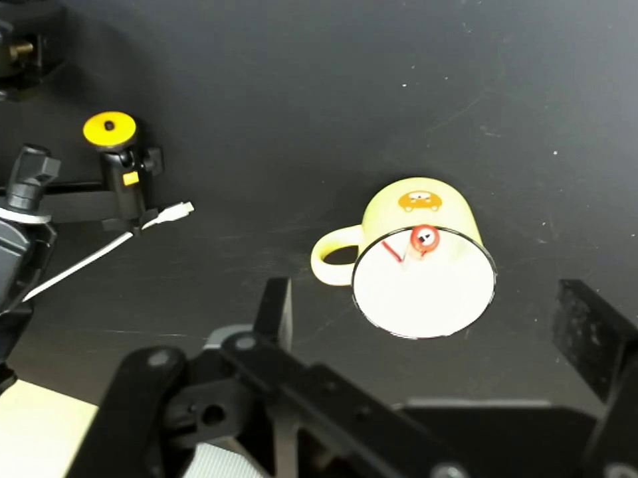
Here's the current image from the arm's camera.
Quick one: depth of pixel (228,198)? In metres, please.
0.402
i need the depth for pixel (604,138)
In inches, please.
13.3
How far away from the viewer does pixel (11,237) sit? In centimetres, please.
29.5
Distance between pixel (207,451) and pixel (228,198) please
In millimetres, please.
354
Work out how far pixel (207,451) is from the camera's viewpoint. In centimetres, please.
59.4
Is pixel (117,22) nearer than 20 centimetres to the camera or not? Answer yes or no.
No.
